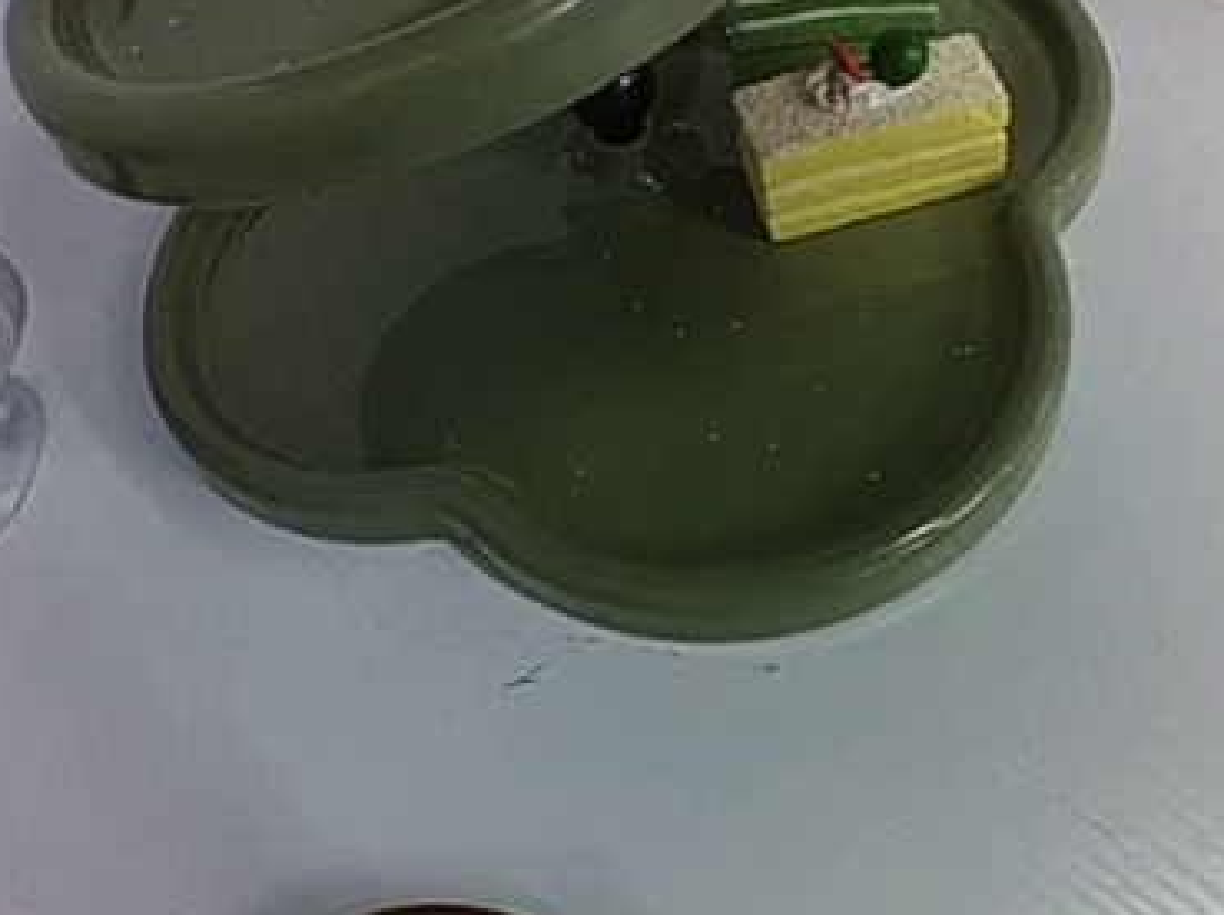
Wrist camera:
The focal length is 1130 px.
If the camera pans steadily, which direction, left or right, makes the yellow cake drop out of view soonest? left
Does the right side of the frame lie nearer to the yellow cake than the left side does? yes
